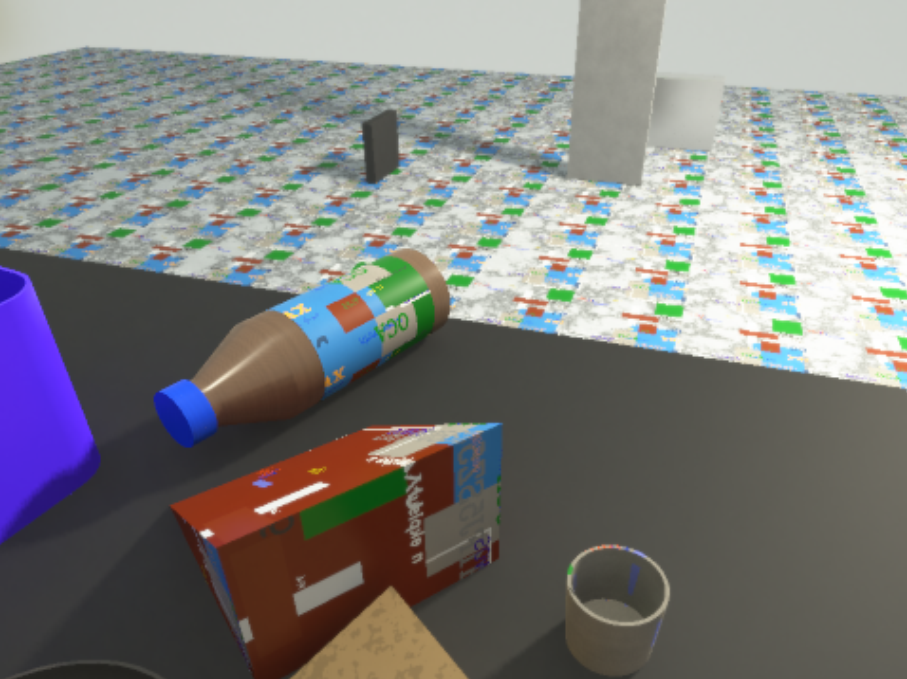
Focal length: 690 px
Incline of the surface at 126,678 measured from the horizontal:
77 deg
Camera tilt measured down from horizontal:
30 deg
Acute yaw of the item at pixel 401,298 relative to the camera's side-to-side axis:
51 deg
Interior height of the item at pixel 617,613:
27 mm
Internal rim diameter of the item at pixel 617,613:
33 mm
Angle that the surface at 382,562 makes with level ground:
90 deg
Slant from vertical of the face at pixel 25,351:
0 deg
